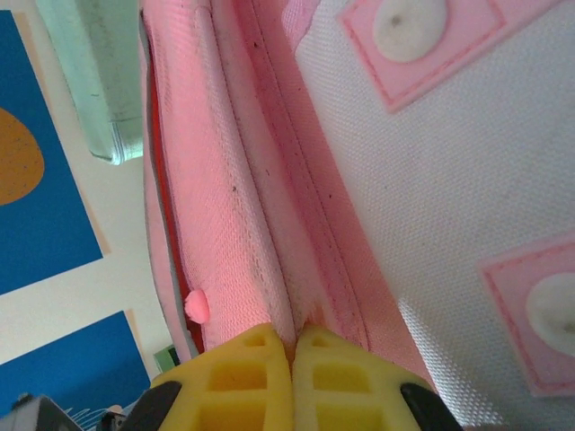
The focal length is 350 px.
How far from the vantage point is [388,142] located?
0.09 m

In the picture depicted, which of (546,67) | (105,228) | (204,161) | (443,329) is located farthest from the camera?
(105,228)

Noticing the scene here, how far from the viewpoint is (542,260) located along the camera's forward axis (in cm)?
6.8

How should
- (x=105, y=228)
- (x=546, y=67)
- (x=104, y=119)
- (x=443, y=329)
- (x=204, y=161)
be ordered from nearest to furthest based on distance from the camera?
1. (x=546, y=67)
2. (x=443, y=329)
3. (x=204, y=161)
4. (x=104, y=119)
5. (x=105, y=228)

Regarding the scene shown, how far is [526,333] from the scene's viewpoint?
0.07 m

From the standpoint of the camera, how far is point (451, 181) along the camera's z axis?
0.252 ft

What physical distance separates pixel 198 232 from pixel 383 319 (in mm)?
65

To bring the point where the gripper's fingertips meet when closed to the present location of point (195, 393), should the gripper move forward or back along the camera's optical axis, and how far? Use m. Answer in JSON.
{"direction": "back", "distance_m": 0.034}

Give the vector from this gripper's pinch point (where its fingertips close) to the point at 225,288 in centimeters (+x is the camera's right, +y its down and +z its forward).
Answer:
(-1.9, -1.1, 1.3)

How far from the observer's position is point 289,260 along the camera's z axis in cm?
9.1

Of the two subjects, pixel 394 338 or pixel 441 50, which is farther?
pixel 394 338

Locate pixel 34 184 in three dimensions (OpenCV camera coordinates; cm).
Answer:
(-40.9, -4.8, 57.1)

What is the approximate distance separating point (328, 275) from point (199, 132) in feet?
0.19

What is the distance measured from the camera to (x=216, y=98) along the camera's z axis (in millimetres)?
96

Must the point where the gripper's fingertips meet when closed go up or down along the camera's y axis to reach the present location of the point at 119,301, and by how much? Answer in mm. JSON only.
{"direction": "down", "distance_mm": 143}

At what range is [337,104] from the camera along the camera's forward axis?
0.10 m

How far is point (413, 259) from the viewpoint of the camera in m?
0.09

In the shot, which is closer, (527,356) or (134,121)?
(527,356)

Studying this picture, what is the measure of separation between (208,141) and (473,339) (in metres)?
0.09

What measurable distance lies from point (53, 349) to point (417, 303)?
764 mm

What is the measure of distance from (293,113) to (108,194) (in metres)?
0.62

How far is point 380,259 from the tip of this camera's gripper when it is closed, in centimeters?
3.3

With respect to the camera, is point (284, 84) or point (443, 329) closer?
point (443, 329)

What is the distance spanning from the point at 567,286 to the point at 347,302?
0.06 metres

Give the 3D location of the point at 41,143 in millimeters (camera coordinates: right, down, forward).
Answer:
(-392, -115, 563)

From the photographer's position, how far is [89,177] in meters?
0.62

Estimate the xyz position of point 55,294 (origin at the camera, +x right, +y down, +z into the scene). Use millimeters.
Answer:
(-415, 145, 631)
